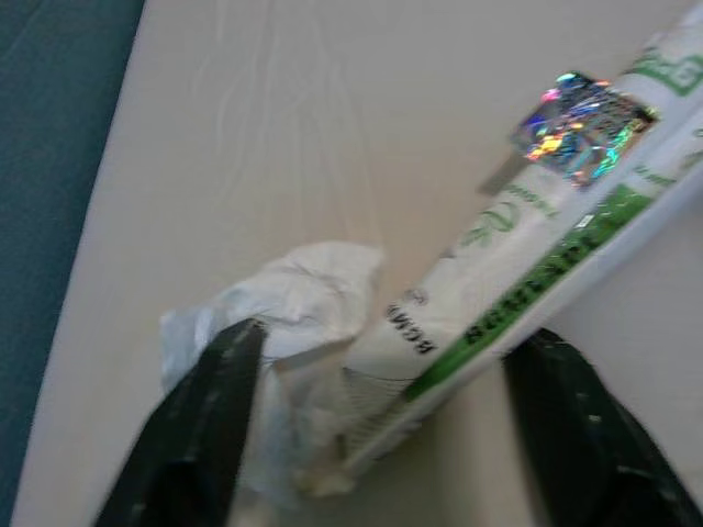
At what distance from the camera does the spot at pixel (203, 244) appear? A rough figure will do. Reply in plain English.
It's 18 cm away.
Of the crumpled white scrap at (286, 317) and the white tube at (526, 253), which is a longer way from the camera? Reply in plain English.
The crumpled white scrap, I'd say.
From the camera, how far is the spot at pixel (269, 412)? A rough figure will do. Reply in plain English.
That's 10 cm.
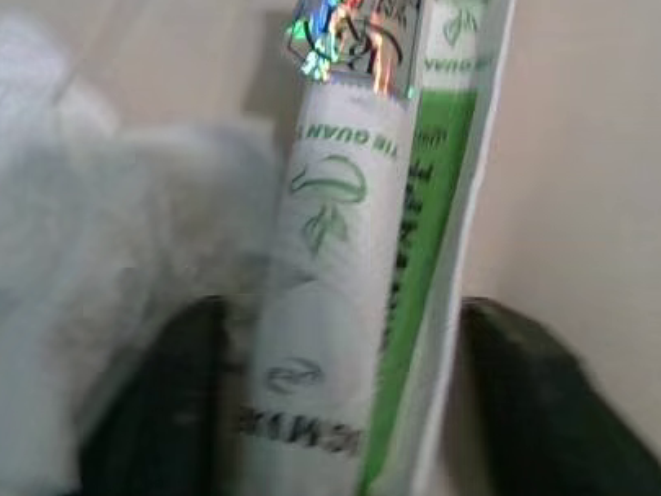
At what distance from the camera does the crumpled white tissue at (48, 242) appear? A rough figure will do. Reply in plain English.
It's 10 cm away.
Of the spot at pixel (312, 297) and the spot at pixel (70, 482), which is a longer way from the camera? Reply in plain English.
The spot at pixel (312, 297), I'd say.
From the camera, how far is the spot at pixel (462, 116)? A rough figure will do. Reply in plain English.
That's 11 cm.
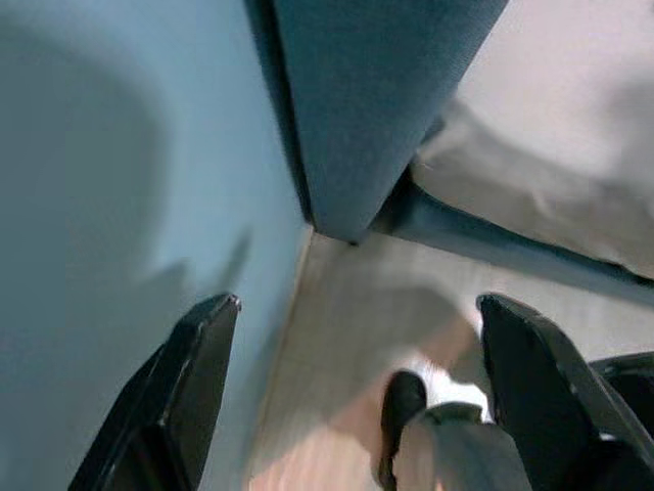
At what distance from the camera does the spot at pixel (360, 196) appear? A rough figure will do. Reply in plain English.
It's 41 cm away.
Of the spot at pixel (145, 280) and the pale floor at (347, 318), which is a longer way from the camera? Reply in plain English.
The pale floor at (347, 318), I'd say.
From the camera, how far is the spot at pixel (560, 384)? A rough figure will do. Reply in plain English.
That's 8 cm.
